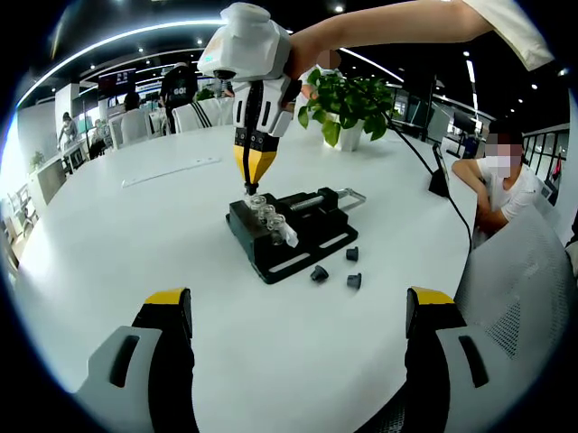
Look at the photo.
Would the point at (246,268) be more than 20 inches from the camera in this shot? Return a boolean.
false
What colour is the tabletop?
The tabletop is white.
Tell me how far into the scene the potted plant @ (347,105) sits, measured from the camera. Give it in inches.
Estimated at 21 inches.
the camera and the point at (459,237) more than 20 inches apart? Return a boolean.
false
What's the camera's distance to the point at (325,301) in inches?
Maybe 7 inches.
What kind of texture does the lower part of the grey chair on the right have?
It has a fine mesh texture.
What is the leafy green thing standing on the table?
A potted plant
